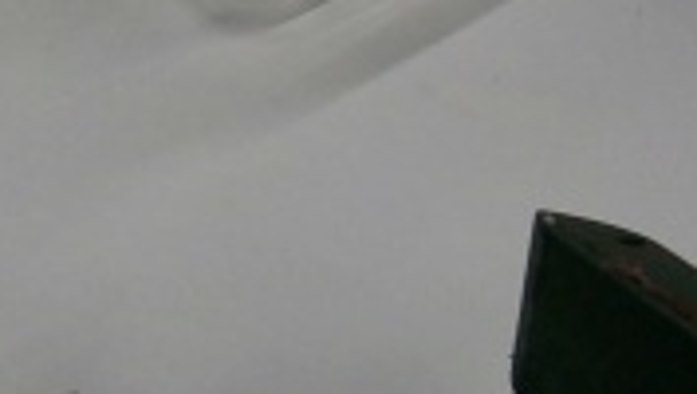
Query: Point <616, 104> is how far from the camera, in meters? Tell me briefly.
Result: The depth is 0.282 m.
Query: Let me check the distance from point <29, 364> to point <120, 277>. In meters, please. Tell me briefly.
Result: Close to 0.033 m.
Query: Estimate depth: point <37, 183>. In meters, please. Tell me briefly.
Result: Its depth is about 0.231 m.
